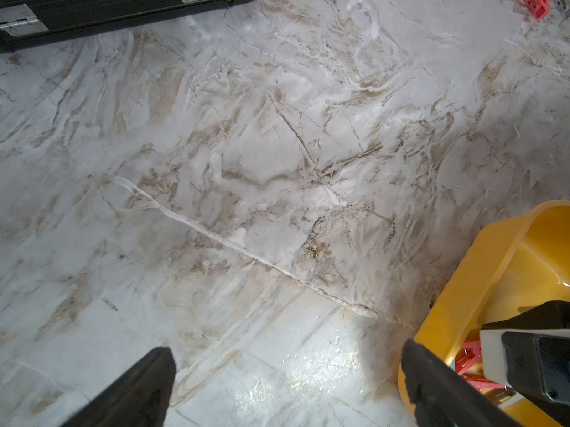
Comparing pixel x=390, y=257 and pixel x=555, y=36, the more distant object is pixel x=555, y=36.
The camera depth at pixel x=234, y=247 is 10 in.
The distance from the camera to pixel x=470, y=245 is 11 in.
